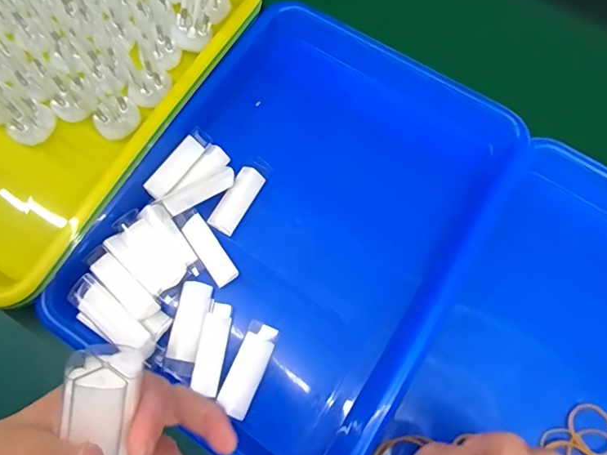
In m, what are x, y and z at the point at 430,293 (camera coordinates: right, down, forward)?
(0.093, 0.049, 0.361)

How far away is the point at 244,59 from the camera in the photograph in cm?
39.3

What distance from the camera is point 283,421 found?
333mm

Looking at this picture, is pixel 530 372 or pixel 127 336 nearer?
pixel 127 336

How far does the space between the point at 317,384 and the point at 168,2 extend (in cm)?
33.6

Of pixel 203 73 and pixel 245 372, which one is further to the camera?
pixel 203 73

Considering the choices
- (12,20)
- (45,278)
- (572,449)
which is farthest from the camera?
(12,20)

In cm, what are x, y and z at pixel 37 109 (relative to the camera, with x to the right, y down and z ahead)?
(-21.3, -9.4, 35.4)

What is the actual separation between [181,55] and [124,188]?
0.430ft

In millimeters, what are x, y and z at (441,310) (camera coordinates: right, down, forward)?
(101, 61, 361)

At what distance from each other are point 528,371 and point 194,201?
1.051ft

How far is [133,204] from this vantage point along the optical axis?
34.9cm

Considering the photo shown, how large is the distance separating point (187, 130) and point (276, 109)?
0.080 meters

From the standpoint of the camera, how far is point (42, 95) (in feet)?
1.231

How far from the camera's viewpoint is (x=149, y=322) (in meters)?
0.326

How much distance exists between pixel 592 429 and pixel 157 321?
1.022ft

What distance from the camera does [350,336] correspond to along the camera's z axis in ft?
1.160

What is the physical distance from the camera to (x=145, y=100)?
0.371 meters

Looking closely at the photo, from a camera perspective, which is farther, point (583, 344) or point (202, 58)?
point (583, 344)

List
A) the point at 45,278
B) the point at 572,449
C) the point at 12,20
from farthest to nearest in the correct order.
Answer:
the point at 12,20 → the point at 572,449 → the point at 45,278

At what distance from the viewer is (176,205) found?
338mm

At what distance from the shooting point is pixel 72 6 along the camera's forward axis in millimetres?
388

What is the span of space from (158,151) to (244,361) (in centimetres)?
16.9
